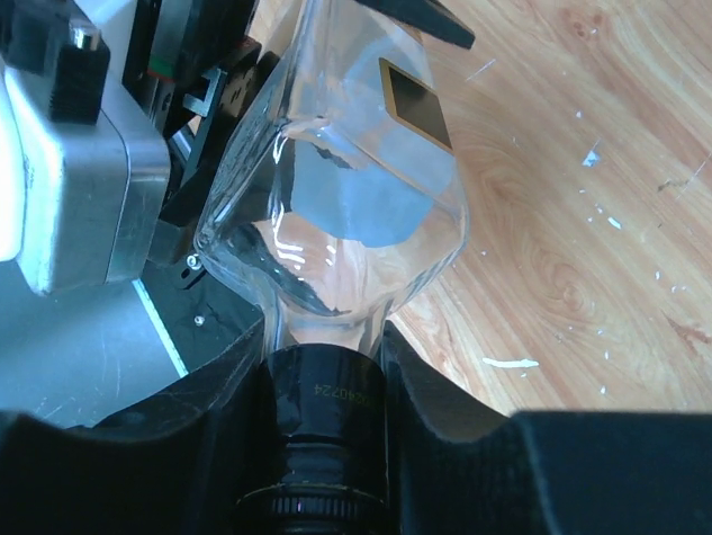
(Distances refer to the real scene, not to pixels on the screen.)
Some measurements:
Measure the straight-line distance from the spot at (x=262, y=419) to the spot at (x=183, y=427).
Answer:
Approx. 4.0 cm
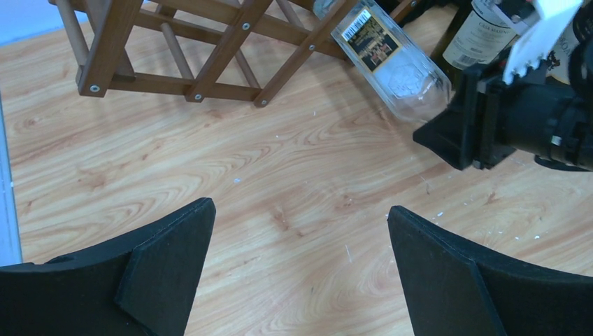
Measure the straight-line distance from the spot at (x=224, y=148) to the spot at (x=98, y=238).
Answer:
Approx. 19.9 cm
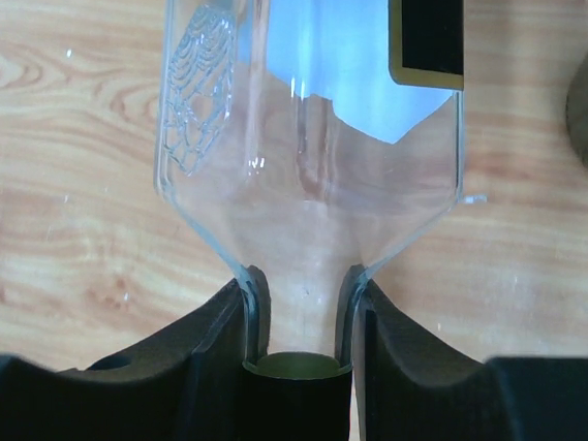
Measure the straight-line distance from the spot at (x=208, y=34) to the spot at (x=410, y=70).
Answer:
Approx. 5.0 cm
